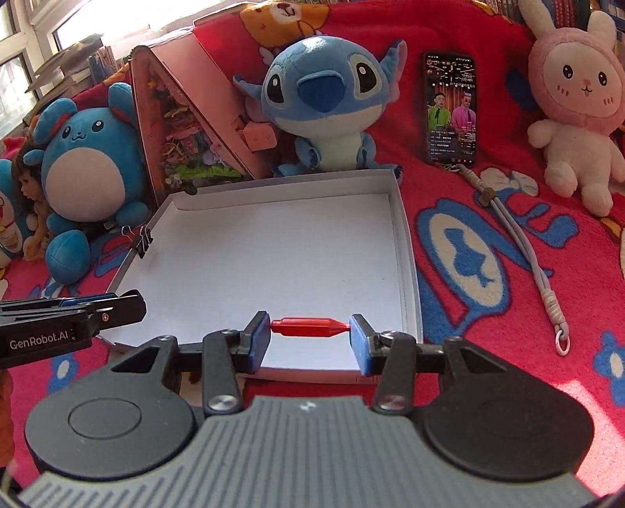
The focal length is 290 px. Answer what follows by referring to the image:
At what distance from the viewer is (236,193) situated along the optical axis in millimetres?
360

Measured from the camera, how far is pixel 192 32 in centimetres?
31.5

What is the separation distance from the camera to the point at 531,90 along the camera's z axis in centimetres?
27.8

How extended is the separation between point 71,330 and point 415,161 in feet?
1.365

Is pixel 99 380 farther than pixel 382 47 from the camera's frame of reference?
No

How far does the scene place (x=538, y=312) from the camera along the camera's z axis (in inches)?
7.69

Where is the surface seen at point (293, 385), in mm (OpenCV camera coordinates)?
(-11, 104, 202)

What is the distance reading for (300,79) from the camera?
0.257m

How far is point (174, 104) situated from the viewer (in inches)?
12.13

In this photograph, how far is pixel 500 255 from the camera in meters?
0.242

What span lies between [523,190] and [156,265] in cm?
47.0

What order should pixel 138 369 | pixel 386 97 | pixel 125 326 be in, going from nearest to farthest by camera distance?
pixel 138 369
pixel 125 326
pixel 386 97

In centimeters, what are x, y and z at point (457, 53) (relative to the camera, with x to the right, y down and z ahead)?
(20.2, -26.4, 29.2)

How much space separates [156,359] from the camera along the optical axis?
0.070 metres

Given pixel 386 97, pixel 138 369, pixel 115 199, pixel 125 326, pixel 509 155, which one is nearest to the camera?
pixel 138 369

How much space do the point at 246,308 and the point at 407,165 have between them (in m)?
0.282

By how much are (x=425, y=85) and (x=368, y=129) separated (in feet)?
0.350

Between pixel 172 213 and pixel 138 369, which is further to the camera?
pixel 172 213

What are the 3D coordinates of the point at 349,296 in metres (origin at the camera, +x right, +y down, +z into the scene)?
(0.035, 0.041, 0.249)

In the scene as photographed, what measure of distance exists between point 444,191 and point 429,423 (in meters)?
0.329

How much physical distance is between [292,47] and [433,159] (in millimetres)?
241

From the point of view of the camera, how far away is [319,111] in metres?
0.277

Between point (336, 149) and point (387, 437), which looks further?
point (336, 149)
